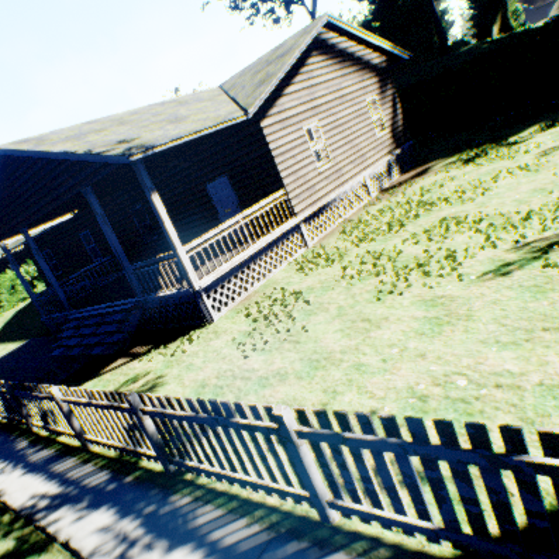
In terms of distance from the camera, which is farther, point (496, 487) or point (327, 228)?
point (327, 228)

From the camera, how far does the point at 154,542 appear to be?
4589 millimetres

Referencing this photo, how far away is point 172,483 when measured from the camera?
546 cm

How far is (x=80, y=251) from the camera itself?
23.1m

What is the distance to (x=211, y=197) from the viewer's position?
16.4m

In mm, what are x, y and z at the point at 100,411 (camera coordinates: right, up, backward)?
(-2730, -2018, -6446)

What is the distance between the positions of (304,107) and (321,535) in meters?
14.5

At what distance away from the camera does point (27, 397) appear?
27.5 feet

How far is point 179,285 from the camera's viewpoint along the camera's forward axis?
41.6ft

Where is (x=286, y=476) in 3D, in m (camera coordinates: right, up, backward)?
(0.05, -1.95, -4.39)

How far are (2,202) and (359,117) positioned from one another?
13902 millimetres

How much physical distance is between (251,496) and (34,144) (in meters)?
11.7

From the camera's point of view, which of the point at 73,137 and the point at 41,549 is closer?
the point at 41,549

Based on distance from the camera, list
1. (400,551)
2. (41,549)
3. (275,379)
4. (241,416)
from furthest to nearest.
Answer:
(275,379)
(41,549)
(241,416)
(400,551)

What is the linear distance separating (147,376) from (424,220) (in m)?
8.33

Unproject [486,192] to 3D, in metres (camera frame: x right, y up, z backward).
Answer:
(5.37, 2.27, -13.06)

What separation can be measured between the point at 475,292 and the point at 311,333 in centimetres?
275

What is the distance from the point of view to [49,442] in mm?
7974

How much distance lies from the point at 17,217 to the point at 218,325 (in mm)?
9117

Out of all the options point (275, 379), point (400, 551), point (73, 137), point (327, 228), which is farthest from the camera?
point (327, 228)

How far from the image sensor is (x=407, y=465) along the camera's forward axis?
3.44 metres

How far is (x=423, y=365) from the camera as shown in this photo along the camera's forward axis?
20.5 ft

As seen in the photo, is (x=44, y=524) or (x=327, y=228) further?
(x=327, y=228)
